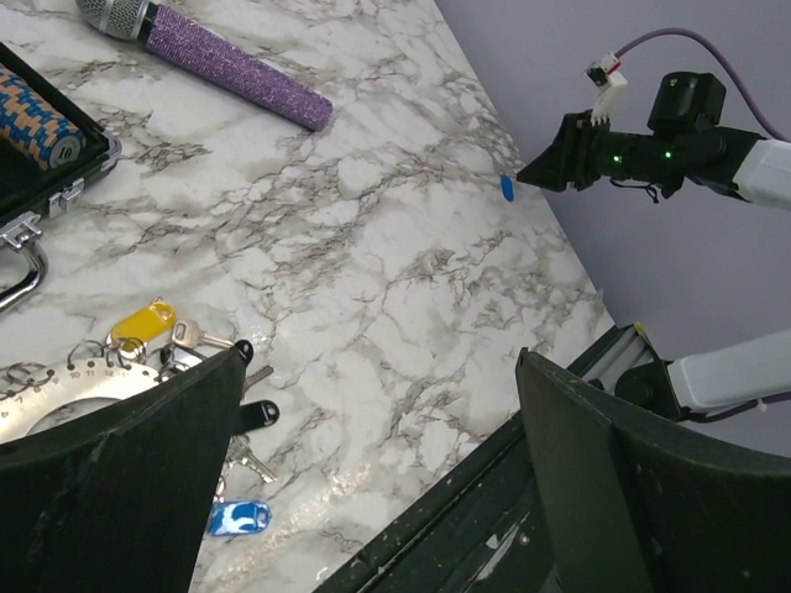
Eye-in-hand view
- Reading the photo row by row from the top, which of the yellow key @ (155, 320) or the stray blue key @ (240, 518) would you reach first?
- the yellow key
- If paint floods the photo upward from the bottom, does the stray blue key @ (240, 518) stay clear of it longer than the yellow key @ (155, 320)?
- no
